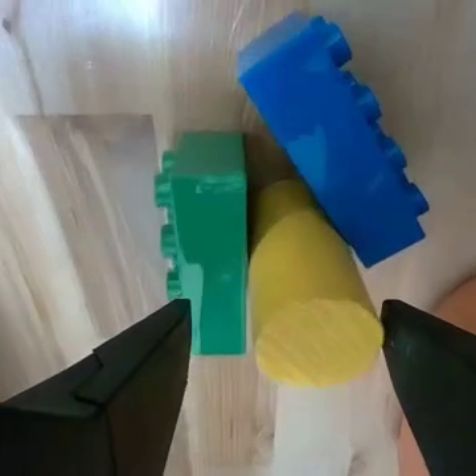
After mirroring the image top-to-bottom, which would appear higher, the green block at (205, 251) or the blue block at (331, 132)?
the green block

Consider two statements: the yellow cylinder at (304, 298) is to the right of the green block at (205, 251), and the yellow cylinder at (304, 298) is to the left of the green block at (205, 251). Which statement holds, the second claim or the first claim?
the first claim

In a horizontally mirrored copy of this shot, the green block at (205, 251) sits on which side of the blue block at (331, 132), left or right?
right

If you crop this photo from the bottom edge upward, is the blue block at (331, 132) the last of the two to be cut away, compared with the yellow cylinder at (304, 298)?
yes

